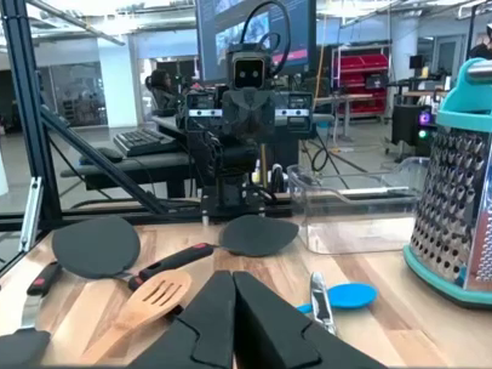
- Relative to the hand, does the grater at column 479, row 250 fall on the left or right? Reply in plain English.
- Relative to my fingers, the grater at column 479, row 250 is on my right.
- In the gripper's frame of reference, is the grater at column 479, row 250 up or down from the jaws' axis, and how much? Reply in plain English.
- In the end effector's frame, the vertical correction needed to align with the grater at column 479, row 250 is 11.7 cm down.
